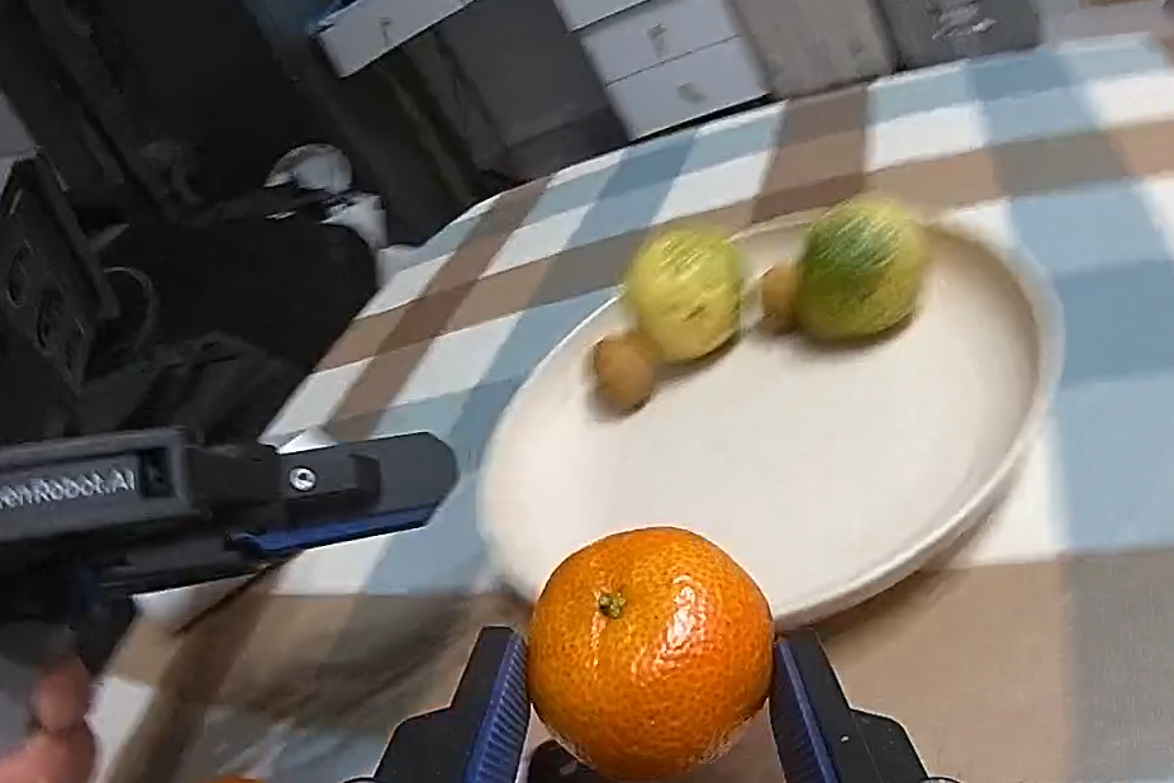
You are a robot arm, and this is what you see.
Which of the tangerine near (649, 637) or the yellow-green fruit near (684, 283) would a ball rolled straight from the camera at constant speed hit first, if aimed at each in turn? The tangerine.
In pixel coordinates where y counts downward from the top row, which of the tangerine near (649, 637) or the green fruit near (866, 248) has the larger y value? The tangerine.
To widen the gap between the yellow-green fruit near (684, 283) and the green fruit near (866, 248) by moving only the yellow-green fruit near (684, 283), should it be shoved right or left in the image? Left.
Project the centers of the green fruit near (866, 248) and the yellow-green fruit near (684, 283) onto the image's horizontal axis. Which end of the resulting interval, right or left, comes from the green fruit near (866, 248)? Right.
